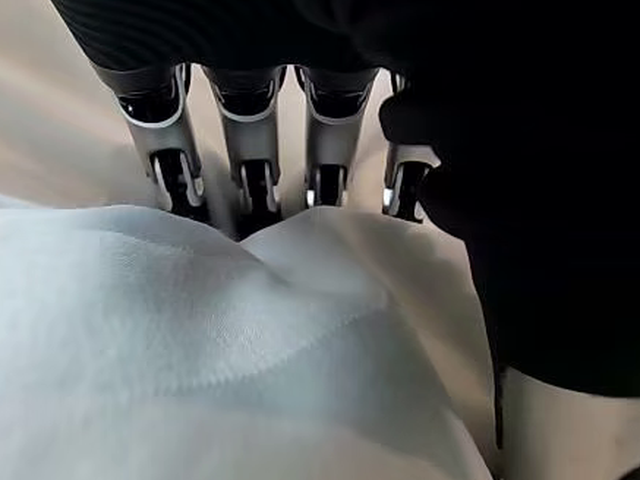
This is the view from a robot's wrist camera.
Are the camera and point (180, 398) separated by more than 140 mm?
Options: Yes | No
Answer:
No
hey which is further back, point (328, 95) or point (119, 366)
Options: point (119, 366) | point (328, 95)
Answer:
point (328, 95)
How far away does point (571, 400) sit from the point where this was shot?
Options: 92 mm | 193 mm
Answer:
92 mm
Which one is more in the foreground, point (378, 59) or point (129, 445)?
Options: point (129, 445) | point (378, 59)
Answer:
point (378, 59)
Estimate depth: point (46, 403).
Options: 100 mm | 65 mm | 155 mm | 240 mm
Answer:
100 mm
Quick check: how far is point (571, 400) from point (46, 403)?
Options: 216 mm | 119 mm
Answer:
119 mm
How far is point (180, 398) away from point (119, 366)? (Unit: mm)
Answer:
18 mm
